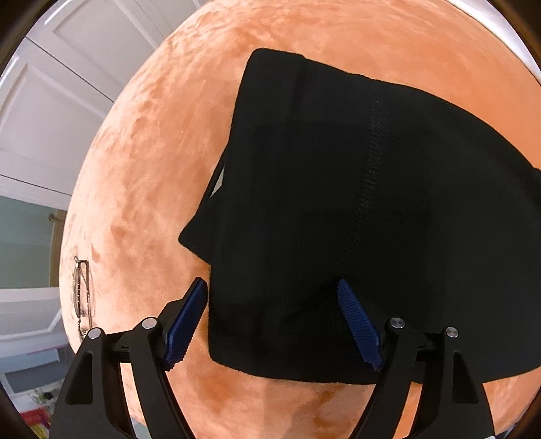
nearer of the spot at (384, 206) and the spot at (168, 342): The spot at (168, 342).
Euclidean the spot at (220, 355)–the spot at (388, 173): 163 millimetres.
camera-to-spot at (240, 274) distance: 124 millimetres.
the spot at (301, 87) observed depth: 127 millimetres.
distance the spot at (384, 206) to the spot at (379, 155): 33 millimetres.
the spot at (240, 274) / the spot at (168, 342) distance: 66 millimetres.
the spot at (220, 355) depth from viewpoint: 124 millimetres.
